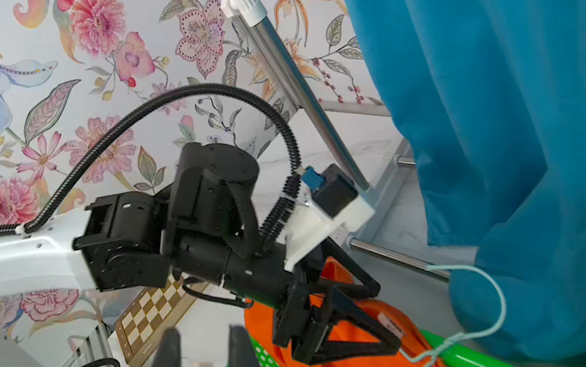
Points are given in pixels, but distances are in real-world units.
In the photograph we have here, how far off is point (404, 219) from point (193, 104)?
0.520 metres

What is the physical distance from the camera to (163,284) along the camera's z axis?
1.008 ft

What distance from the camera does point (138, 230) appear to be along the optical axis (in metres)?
0.294

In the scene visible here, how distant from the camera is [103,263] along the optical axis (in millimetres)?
286

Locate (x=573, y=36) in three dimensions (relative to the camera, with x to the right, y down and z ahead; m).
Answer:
(0.112, -0.058, 0.178)

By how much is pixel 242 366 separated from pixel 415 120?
0.480 metres

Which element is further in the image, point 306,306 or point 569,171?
point 306,306

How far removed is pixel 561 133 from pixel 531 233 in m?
0.248

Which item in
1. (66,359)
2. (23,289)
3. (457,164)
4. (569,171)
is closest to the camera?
(569,171)

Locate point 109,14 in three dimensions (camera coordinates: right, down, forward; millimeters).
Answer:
(-389, -336, 679)

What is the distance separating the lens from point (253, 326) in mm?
477

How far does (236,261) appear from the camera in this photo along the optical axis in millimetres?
324

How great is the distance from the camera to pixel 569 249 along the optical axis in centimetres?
27.8

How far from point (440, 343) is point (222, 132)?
2.197 ft

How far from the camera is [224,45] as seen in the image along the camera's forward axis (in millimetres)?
868

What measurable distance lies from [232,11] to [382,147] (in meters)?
0.407

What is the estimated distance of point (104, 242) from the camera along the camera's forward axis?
28.0 centimetres

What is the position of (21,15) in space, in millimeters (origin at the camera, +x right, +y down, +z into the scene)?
(-521, -302, 574)

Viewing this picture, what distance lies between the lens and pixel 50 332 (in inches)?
29.43

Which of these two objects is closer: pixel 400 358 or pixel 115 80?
pixel 400 358

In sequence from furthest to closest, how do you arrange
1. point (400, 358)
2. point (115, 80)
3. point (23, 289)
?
point (115, 80), point (400, 358), point (23, 289)

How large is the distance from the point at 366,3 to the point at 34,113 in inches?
25.20

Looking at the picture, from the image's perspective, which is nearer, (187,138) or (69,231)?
(69,231)
